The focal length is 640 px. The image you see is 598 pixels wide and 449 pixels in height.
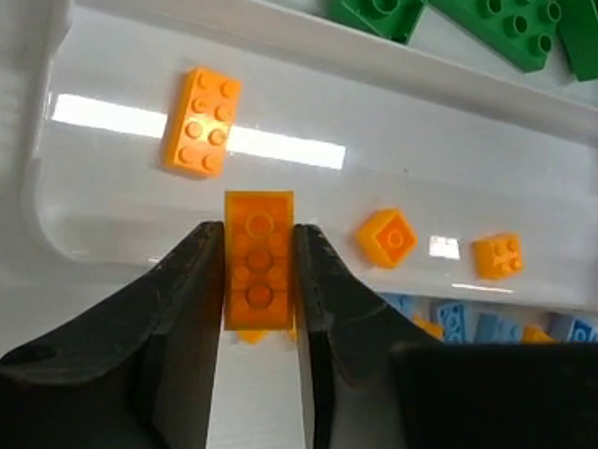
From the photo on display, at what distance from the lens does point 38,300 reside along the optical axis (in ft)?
0.61

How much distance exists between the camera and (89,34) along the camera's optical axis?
189mm

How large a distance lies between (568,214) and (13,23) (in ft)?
0.80

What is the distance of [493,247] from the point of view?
0.26 metres

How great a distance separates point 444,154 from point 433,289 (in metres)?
0.05

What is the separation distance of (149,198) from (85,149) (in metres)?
0.03

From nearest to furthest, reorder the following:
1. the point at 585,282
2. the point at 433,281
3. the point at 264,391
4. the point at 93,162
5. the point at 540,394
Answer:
1. the point at 540,394
2. the point at 93,162
3. the point at 264,391
4. the point at 433,281
5. the point at 585,282

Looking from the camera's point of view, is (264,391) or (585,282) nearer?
(264,391)

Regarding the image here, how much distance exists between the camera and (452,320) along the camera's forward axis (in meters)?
0.26

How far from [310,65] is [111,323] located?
157 millimetres

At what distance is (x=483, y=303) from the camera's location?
274mm

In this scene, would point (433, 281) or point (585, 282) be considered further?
point (585, 282)

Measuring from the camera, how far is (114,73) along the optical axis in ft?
0.63

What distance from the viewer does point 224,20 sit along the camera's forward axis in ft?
0.65

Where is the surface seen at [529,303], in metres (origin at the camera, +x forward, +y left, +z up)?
(0.282, -0.101, -0.034)

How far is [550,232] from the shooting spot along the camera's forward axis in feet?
0.95

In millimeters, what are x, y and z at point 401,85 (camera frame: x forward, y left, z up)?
(243, -40, 54)

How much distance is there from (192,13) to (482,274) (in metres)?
0.16

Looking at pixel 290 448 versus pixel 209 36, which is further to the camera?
pixel 290 448

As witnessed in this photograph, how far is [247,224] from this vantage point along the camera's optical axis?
14.6 cm

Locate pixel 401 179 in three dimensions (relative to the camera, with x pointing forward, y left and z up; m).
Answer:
(0.247, -0.040, 0.018)

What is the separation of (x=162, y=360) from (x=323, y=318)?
23 mm

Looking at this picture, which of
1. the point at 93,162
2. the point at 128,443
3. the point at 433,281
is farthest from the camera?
the point at 433,281
